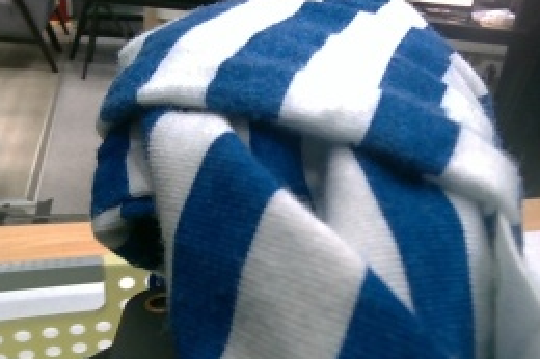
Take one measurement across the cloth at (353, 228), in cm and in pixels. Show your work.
Physical span ≈ 7.0 cm
Opposite edges: (94, 228), (518, 228)
Apparent span = 518 - 94 = 424 px
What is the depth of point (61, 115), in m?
2.375
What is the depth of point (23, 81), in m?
2.741
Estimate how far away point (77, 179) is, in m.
1.850
